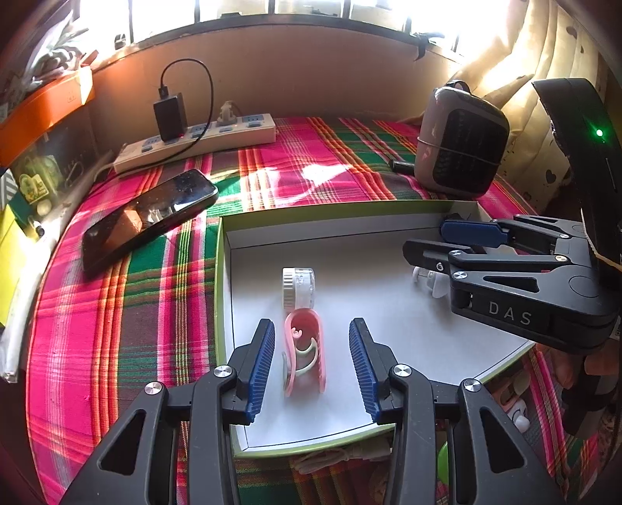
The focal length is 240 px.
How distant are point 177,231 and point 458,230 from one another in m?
0.24

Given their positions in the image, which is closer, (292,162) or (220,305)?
(220,305)

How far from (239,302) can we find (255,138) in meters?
0.25

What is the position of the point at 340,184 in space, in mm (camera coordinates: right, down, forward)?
(32, -86, 246)

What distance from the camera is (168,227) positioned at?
0.633ft

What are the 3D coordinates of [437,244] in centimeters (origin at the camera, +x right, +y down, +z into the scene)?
(7.8, -1.2, 13.2)

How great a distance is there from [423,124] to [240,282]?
9.81 inches

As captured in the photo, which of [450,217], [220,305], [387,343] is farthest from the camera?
[450,217]

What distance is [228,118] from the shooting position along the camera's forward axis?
0.29 metres

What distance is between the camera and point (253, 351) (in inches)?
3.54

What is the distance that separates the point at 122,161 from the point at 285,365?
35.6cm

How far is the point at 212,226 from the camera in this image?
0.20 meters

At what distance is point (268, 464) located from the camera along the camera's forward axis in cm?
9.6

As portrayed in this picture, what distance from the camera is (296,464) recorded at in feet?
0.30

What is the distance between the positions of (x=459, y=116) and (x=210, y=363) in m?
0.31

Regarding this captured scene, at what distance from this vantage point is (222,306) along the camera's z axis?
0.419 ft

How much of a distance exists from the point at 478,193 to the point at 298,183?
0.23 m

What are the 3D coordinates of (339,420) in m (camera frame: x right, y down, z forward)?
(0.016, 0.087, 0.113)

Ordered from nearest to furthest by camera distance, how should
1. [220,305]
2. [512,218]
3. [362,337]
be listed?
[362,337]
[220,305]
[512,218]

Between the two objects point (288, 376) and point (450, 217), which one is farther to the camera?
point (450, 217)

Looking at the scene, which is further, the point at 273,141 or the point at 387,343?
the point at 273,141

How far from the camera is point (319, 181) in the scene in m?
0.24

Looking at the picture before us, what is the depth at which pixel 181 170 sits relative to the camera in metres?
0.26
